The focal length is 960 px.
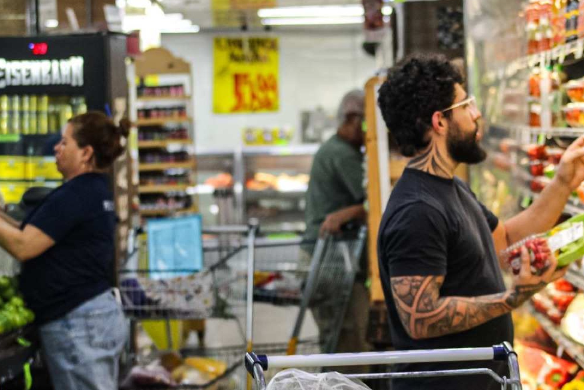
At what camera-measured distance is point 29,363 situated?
14.2ft

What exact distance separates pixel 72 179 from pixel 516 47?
245cm

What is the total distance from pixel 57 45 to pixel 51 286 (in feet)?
5.25

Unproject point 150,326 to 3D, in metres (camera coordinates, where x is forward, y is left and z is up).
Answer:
(5.66, 0.84, -0.78)

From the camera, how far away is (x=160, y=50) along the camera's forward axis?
419 inches

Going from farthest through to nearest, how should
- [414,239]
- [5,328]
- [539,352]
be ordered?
[539,352]
[5,328]
[414,239]

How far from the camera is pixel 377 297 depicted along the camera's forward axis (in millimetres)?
4677

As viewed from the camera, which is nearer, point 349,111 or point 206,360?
point 206,360

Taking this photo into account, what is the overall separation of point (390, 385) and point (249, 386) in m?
1.70

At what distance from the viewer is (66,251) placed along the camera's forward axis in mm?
4276

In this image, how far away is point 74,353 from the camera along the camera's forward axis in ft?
14.0

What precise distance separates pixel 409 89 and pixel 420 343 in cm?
75

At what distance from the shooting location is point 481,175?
5575mm

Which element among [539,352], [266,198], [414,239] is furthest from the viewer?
[266,198]

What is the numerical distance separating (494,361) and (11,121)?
11.1 ft

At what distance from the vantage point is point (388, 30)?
601 cm

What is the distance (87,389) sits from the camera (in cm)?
430

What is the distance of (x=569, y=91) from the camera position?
4347mm

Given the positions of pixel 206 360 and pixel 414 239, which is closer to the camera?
pixel 414 239

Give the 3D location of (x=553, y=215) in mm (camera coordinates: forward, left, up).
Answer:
(3396, -928, -73)

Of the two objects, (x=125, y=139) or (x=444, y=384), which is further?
(x=125, y=139)

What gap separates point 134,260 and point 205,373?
2.78ft

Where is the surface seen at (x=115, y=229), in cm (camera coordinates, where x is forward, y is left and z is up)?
(528, 98, -19)
